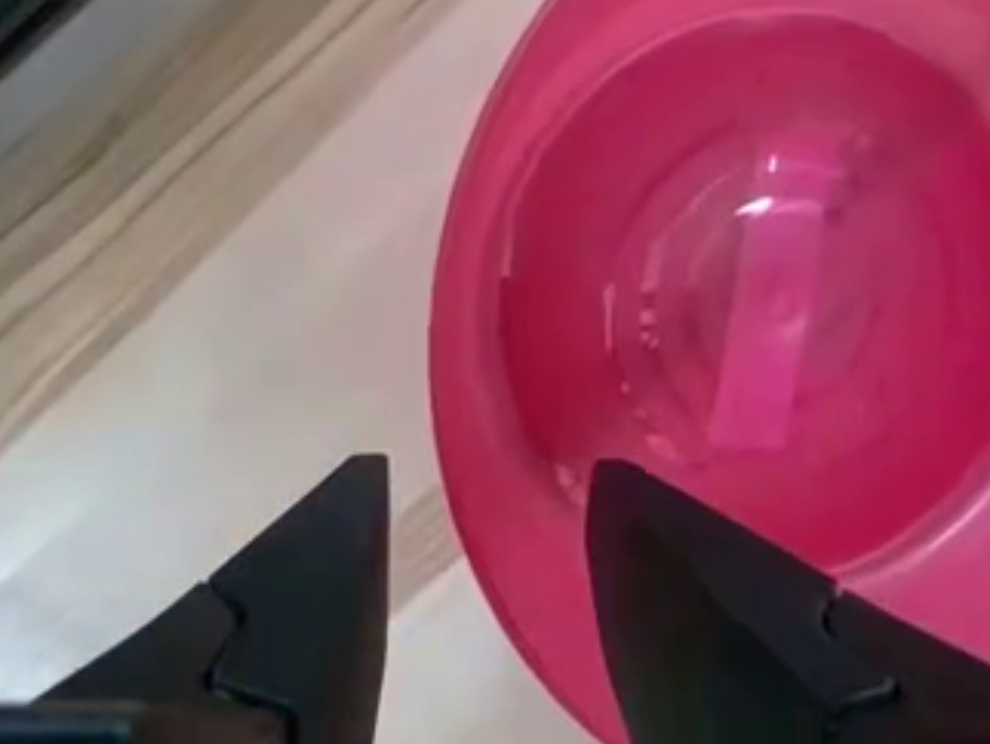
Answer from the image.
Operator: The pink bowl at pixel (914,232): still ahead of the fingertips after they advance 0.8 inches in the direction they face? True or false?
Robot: true
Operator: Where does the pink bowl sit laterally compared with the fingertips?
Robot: It's 2.6 inches to the right.
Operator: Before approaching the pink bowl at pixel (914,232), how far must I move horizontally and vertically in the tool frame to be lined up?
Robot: Move the gripper 2.6 inches to the right and 0.8 inches up.
